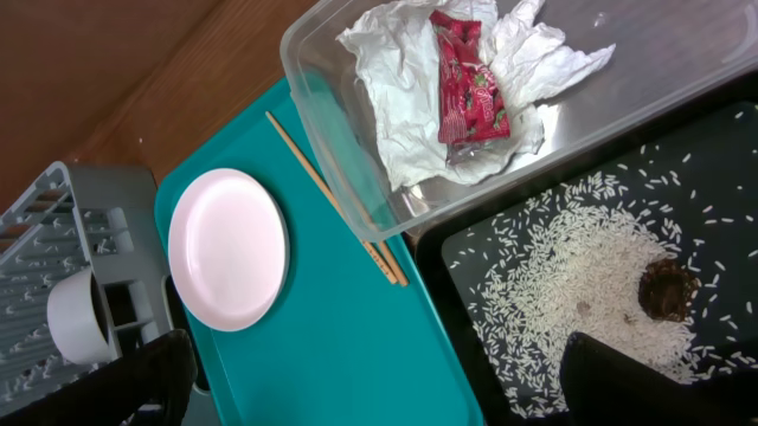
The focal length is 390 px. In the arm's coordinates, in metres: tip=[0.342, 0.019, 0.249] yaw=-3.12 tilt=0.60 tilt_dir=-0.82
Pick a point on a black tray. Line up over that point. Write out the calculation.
Black tray: pixel (738, 92)
Going straight down, the gripper lands at: (501, 255)
Offset right in the image ≈ 0.153 m
Offset up in the image ≈ 0.117 m
Image right, in the arm's axes = (cos(yaw), sin(yaw)) = (cos(-3.12), sin(-3.12)) = (-1.000, -0.022)
Image up, in the arm's axes = (-sin(yaw), cos(yaw)) = (0.022, -1.000)
Move = offset right × image right + offset up × image up = 0.153 × (-1.000, -0.022) + 0.117 × (0.022, -1.000) = (-0.150, -0.120) m
New position = tip + move = (0.342, 0.019) + (-0.150, -0.120) = (0.192, -0.101) m
Distance to move = √((-0.150)² + (-0.120)²) = 0.192 m
Lined up before moving (within 0.02 m)? 0.192 ≥ 0.02, so no
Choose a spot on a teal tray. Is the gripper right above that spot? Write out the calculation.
Teal tray: pixel (344, 360)
Going straight down, the gripper lands at: (501, 255)
Offset right in the image ≈ -0.154 m
Offset up in the image ≈ -0.115 m
Image right, in the arm's axes = (cos(yaw), sin(yaw)) = (cos(-3.12), sin(-3.12)) = (-1.000, -0.022)
Image up, in the arm's axes = (-sin(yaw), cos(yaw)) = (0.022, -1.000)
Move = offset right × image right + offset up × image up = -0.154 × (-1.000, -0.022) + (-0.115) × (0.022, -1.000) = (0.151, 0.118) m
New position = tip + move = (0.342, 0.019) + (0.151, 0.118) = (0.493, 0.137) m
Distance to move = √(0.151² + 0.118²) = 0.192 m
Lined up (within 0.02 m)? 0.192 ≥ 0.02, so no
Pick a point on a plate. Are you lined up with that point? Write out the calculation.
Plate: pixel (227, 232)
Going straight down, the gripper lands at: (501, 255)
Offset right in the image ≈ -0.312 m
Offset up in the image ≈ 0.012 m
Image right, in the arm's axes = (cos(yaw), sin(yaw)) = (cos(-3.12), sin(-3.12)) = (-1.000, -0.022)
Image up, in the arm's axes = (-sin(yaw), cos(yaw)) = (0.022, -1.000)
Move = offset right × image right + offset up × image up = -0.312 × (-1.000, -0.022) + 0.012 × (0.022, -1.000) = (0.312, -0.005) m
New position = tip + move = (0.342, 0.019) + (0.312, -0.005) = (0.654, 0.014) m
Distance to move = √(0.312² + (-0.005)²) = 0.312 m
Lined up (within 0.02 m)? 0.312 ≥ 0.02, so no
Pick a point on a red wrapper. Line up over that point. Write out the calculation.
Red wrapper: pixel (471, 104)
Going straight down, the gripper lands at: (501, 255)
Offset right in the image ≈ -0.016 m
Offset up in the image ≈ 0.118 m
Image right, in the arm's axes = (cos(yaw), sin(yaw)) = (cos(-3.12), sin(-3.12)) = (-1.000, -0.022)
Image up, in the arm's axes = (-sin(yaw), cos(yaw)) = (0.022, -1.000)
Move = offset right × image right + offset up × image up = -0.016 × (-1.000, -0.022) + 0.118 × (0.022, -1.000) = (0.019, -0.118) m
New position = tip + move = (0.342, 0.019) + (0.019, -0.118) = (0.361, -0.099) m
Distance to move = √(0.019² + (-0.118)²) = 0.120 m
Lined up before moving (within 0.02 m)? 0.120 ≥ 0.02, so no
